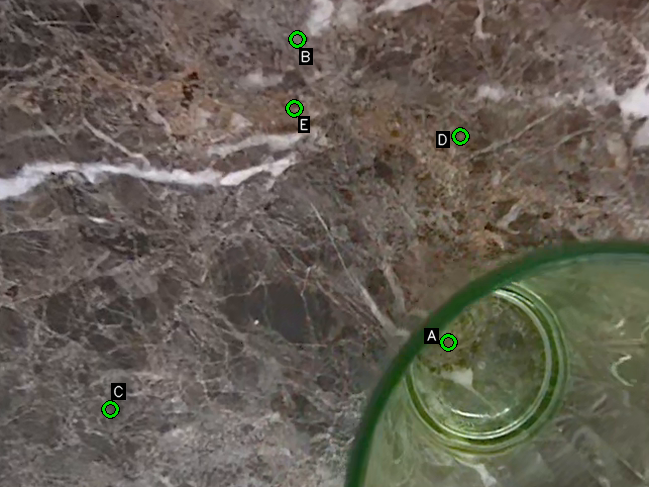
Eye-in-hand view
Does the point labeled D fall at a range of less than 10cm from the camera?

no

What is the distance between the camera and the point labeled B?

about 24.3cm

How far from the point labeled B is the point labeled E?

about 2.1cm

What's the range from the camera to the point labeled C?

about 24.9cm

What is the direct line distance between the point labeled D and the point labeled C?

about 15.4cm

